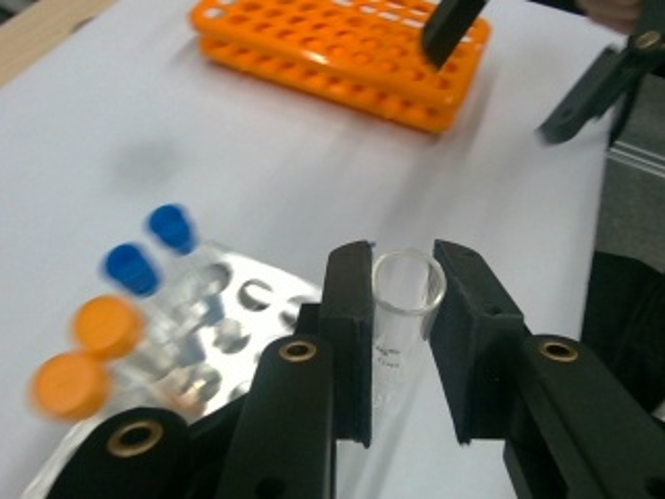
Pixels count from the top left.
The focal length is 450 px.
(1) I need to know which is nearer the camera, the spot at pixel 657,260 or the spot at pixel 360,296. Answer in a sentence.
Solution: The nearer to the camera, of the spot at pixel 657,260 and the spot at pixel 360,296, is the spot at pixel 360,296.
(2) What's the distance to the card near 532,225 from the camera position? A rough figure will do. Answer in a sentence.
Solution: I can't answer that: there isn't a card in the photo.
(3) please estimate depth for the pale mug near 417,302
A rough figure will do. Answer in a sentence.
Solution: I don't see the pale mug anywhere in the frame.
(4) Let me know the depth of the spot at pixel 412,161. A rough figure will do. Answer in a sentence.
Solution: In this image, the depth of the spot at pixel 412,161 is roughly 37 cm.
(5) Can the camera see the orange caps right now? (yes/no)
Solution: Yes
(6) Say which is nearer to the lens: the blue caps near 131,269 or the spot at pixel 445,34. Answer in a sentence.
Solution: Comparing the blue caps near 131,269 with the spot at pixel 445,34, the nearer to the camera is the blue caps near 131,269.
